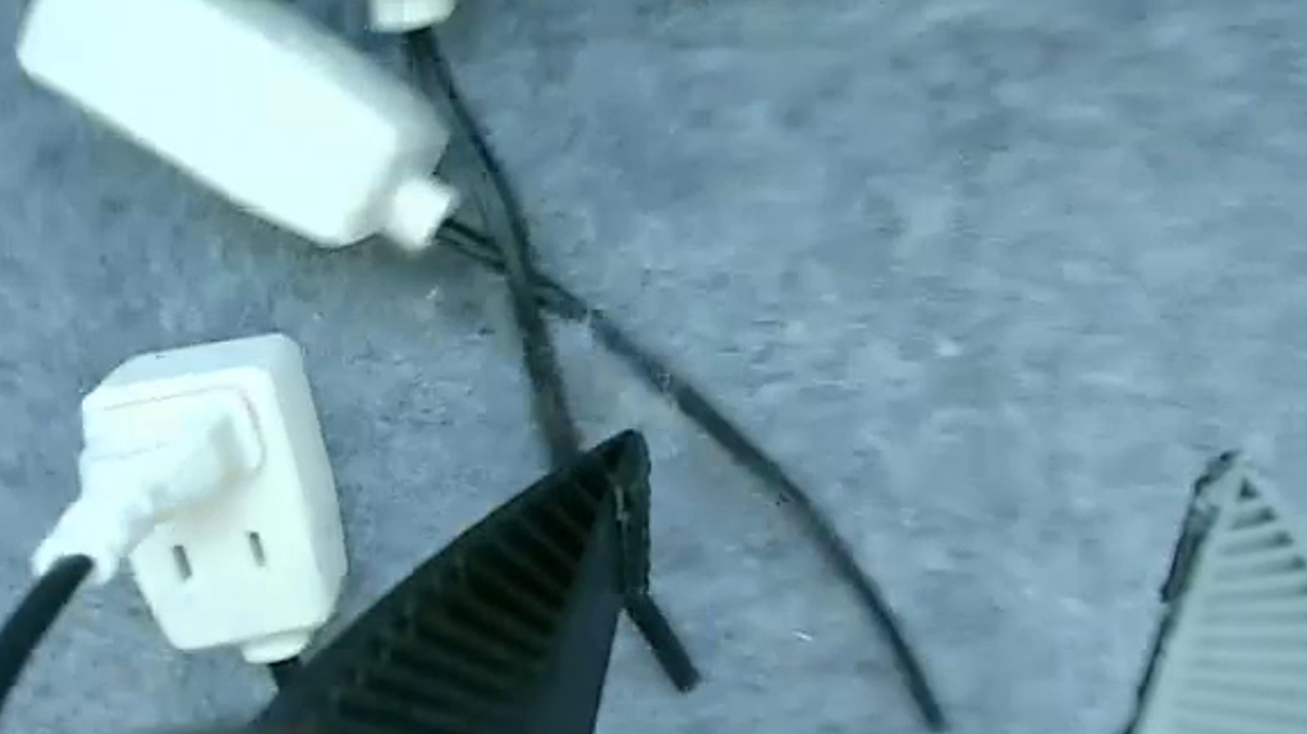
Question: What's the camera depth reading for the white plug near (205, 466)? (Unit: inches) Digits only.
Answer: 6.2

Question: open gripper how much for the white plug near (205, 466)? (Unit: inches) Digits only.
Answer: 1.7

